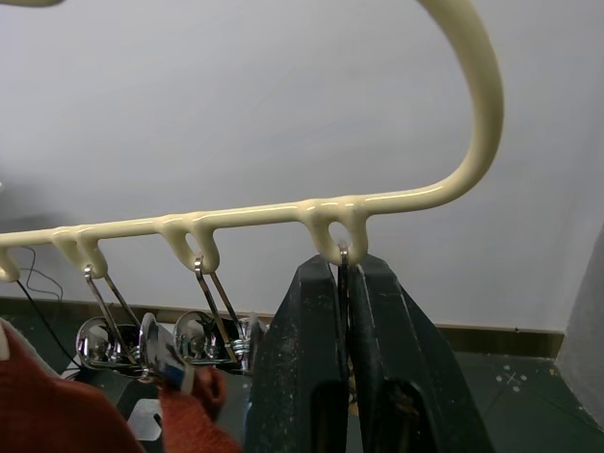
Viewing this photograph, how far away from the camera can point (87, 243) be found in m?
0.115

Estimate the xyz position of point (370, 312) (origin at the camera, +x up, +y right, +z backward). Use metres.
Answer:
(-0.016, 0.013, -0.071)

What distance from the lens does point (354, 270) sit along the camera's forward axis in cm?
8.8

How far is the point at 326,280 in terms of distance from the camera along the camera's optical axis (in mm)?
80

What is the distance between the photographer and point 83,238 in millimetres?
114

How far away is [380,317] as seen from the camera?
6.9 cm

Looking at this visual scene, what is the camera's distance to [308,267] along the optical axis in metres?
0.087

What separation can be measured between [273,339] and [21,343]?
0.196 m

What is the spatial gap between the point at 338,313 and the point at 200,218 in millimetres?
51

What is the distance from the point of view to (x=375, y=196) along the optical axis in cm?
8.5

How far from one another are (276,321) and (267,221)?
31 millimetres

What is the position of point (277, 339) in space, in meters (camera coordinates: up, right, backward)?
(-0.020, -0.004, -0.068)

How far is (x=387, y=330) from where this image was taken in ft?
0.218

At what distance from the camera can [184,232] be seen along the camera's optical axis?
4.25 inches

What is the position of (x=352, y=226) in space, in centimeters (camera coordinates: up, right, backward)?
(0.0, 1.2, -8.7)
